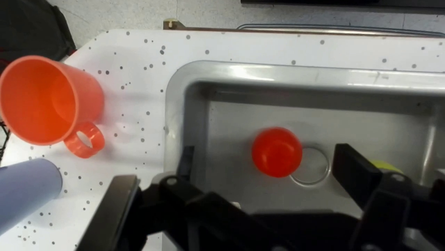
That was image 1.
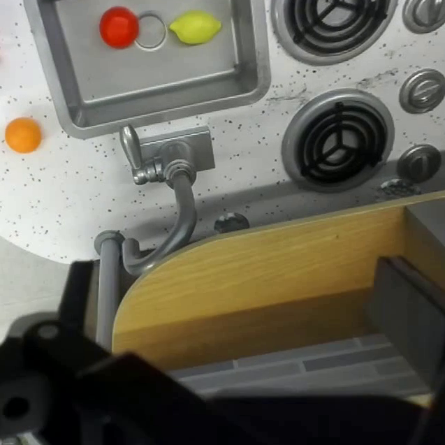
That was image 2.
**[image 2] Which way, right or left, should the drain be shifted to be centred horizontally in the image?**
right

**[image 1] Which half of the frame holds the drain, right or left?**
right

